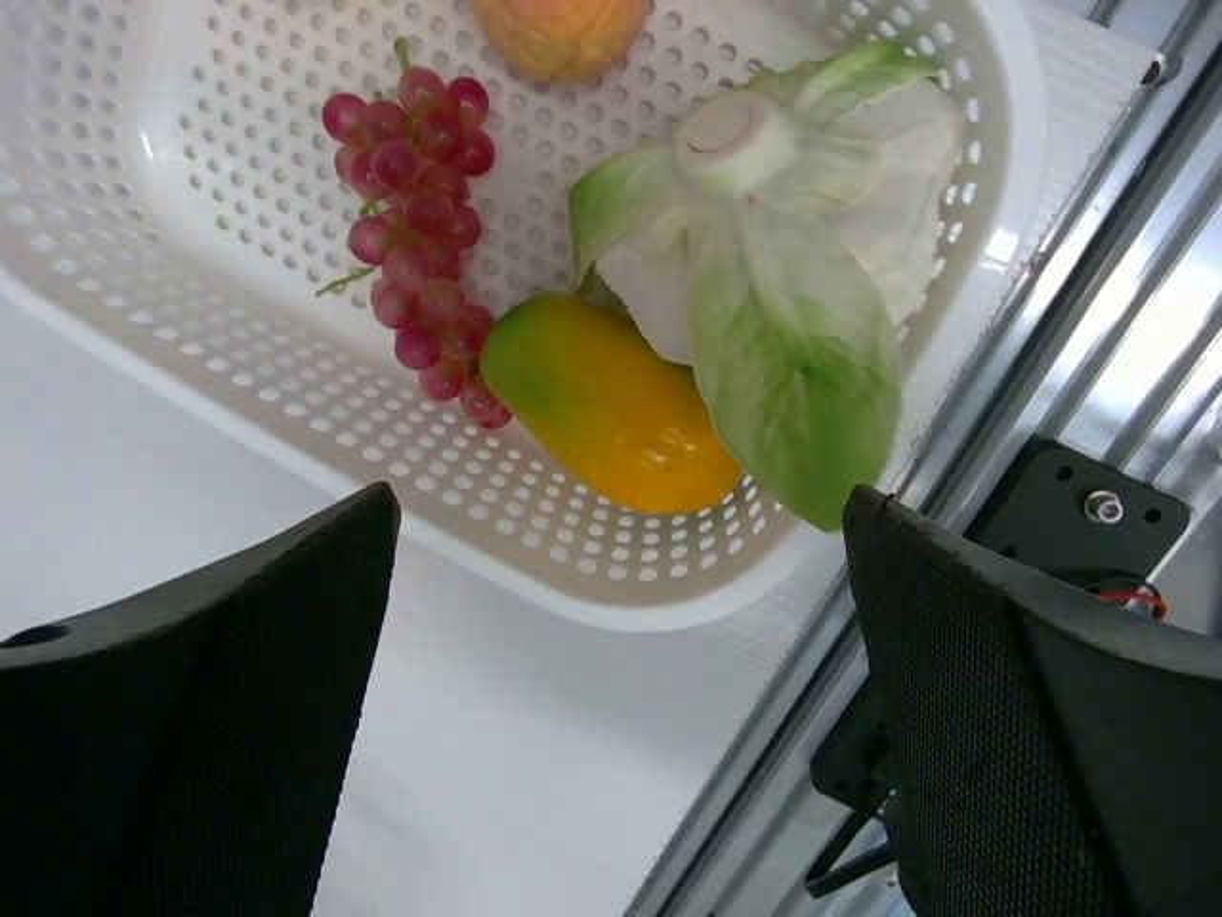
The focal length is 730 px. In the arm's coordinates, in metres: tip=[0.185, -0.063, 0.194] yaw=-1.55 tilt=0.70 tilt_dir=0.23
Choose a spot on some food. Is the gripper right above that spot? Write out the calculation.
Food: at (602, 411)
Spot straight below the gripper: (681, 408)
Gap right in the image ≈ -0.029 m
Gap up in the image ≈ -0.001 m
Image right, in the arm's axes = (cos(yaw), sin(yaw)) = (cos(-1.55), sin(-1.55)) = (0.021, -1.000)
Image up, in the arm's axes = (-sin(yaw), cos(yaw)) = (1.000, 0.021)
Move = gap right × image right + gap up × image up = -0.029 × (0.021, -1.000) + (-0.001) × (1.000, 0.021) = (-0.002, 0.029) m
New position = tip + move = (0.185, -0.063) + (-0.002, 0.029) = (0.183, -0.034) m
Length of the move = √((-0.002)² + 0.029²) = 0.029 m
Lined up (within 0.02 m)? 0.029 ≥ 0.02, so no
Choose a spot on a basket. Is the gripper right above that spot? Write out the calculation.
Basket: at (170, 251)
Spot straight below the gripper: (681, 408)
Gap right in the image ≈ -0.234 m
Gap up in the image ≈ 0.060 m
Image right, in the arm's axes = (cos(yaw), sin(yaw)) = (cos(-1.55), sin(-1.55)) = (0.021, -1.000)
Image up, in the arm's axes = (-sin(yaw), cos(yaw)) = (1.000, 0.021)
Move = gap right × image right + gap up × image up = -0.234 × (0.021, -1.000) + 0.060 × (1.000, 0.021) = (0.055, 0.235) m
New position = tip + move = (0.185, -0.063) + (0.055, 0.235) = (0.240, 0.172) m
Length of the move = √(0.055² + 0.235²) = 0.241 m
Lined up (within 0.02 m)? 0.241 ≥ 0.02, so no
